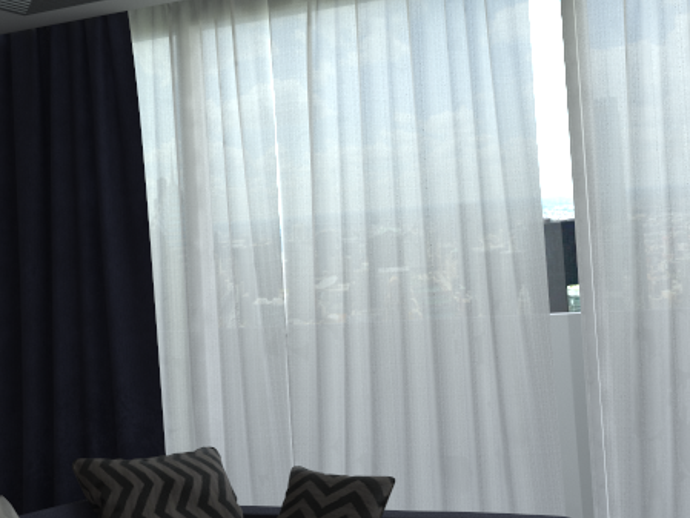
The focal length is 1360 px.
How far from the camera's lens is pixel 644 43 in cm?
489

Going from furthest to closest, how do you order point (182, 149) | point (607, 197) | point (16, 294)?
1. point (16, 294)
2. point (182, 149)
3. point (607, 197)

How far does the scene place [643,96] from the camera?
487cm

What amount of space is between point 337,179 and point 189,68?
0.85 m

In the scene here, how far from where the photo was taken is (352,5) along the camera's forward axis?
18.0 feet

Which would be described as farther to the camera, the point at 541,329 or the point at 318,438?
the point at 318,438

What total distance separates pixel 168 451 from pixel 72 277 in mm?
880

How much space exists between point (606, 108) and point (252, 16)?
1.56 meters

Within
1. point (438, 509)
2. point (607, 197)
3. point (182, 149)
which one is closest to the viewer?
point (607, 197)

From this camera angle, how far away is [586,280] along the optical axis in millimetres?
5118

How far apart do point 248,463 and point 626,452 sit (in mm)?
1565

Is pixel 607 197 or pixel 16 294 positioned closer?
pixel 607 197

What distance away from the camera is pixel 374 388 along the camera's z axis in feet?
17.6

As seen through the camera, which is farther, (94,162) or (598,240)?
(94,162)

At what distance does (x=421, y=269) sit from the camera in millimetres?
5367

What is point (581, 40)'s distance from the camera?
5.01 metres

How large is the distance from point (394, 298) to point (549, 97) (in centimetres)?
98

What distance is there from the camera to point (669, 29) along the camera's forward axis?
16.0ft

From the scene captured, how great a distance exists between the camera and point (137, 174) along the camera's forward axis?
5.81m

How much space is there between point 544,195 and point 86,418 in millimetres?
2219

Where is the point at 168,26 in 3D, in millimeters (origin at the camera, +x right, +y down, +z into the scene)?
(-771, -1013, 5867)

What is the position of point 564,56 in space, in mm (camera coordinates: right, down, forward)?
(822, -763, 5165)

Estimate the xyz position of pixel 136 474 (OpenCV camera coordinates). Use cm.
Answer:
(-73, 75, 469)
